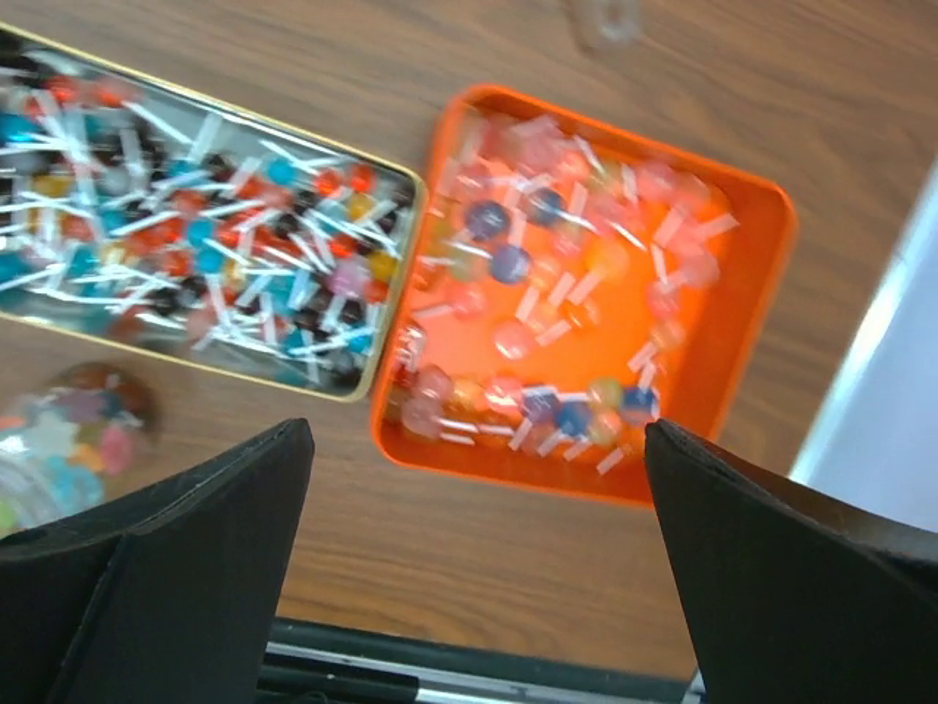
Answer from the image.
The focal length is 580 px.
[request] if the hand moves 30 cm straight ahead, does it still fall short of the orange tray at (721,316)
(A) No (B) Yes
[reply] (A) No
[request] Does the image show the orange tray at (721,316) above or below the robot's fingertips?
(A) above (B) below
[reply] (A) above
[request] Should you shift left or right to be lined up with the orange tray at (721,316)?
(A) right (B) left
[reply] (A) right
